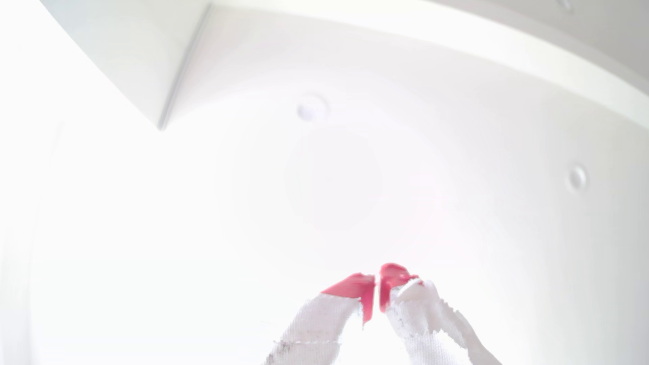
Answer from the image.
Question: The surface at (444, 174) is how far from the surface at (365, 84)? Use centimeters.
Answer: 8.4 centimeters

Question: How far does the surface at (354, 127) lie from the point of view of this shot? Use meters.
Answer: 0.284 meters

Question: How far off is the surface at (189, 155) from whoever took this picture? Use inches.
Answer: 11.0 inches

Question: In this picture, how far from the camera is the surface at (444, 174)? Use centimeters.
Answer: 28.1 centimeters

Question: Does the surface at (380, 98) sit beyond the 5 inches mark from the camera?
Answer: yes

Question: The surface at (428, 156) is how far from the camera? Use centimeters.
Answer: 28.3 centimeters

